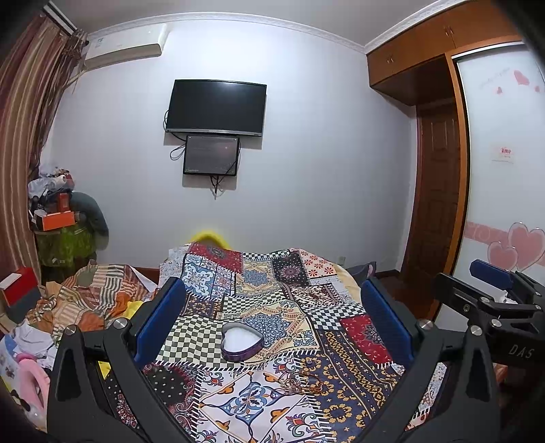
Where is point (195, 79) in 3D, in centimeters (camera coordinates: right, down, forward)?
(-59.6, -106.9, 125.6)

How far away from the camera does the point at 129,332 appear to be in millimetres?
62

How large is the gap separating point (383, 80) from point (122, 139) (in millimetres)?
2362

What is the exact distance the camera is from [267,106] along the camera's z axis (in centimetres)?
149.9

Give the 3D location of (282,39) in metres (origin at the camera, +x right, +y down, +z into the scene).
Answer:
(0.086, -1.647, 1.384)

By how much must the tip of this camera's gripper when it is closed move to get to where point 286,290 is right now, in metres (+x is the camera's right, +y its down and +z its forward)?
(0.044, 0.207, 0.563)

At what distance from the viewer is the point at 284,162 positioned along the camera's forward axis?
1.620 m

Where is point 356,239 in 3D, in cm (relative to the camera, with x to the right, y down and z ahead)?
(81.6, 19.2, 193.8)

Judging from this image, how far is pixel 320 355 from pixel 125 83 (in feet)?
6.918

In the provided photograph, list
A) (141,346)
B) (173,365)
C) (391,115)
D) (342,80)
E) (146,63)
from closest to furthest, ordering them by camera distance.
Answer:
(141,346) < (173,365) < (146,63) < (342,80) < (391,115)

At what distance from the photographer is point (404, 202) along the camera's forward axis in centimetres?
202.9

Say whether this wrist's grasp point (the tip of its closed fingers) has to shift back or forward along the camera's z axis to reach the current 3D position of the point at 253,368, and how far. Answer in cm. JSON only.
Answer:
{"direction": "forward", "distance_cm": 21.8}

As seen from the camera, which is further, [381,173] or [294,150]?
[381,173]

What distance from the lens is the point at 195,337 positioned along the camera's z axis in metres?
0.413

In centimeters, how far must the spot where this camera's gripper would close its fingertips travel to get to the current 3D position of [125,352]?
9.7

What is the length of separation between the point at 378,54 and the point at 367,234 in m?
1.884

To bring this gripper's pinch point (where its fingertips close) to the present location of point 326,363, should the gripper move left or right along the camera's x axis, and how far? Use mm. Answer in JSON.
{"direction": "right", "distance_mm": 103}

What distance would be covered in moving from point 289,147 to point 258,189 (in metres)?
0.421

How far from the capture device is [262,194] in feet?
5.339

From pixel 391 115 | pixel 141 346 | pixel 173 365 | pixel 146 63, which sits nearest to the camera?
pixel 141 346

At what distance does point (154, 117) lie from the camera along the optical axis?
50.98 inches

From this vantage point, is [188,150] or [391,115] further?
[391,115]

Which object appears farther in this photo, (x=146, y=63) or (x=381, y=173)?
(x=381, y=173)

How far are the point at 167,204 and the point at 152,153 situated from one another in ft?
1.383

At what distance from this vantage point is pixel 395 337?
0.070 metres

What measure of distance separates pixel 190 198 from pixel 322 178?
1087mm

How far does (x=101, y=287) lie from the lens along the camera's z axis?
2.431ft
